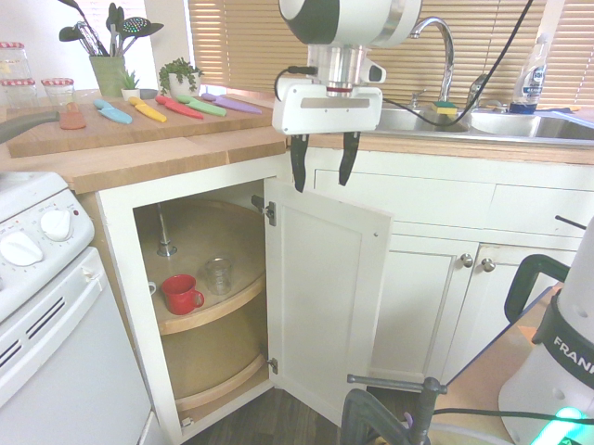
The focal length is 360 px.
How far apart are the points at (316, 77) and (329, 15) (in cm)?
14.4
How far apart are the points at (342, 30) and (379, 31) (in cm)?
5.1
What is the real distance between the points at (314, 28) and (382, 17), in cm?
8.6
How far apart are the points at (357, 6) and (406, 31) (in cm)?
8.5
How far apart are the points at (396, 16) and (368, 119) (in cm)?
20.0
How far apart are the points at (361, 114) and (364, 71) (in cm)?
7.4
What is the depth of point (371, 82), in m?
0.572
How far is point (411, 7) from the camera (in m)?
0.429
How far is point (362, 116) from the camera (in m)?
0.607
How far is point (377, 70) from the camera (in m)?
0.569
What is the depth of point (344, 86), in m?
0.550
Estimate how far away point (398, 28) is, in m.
0.441
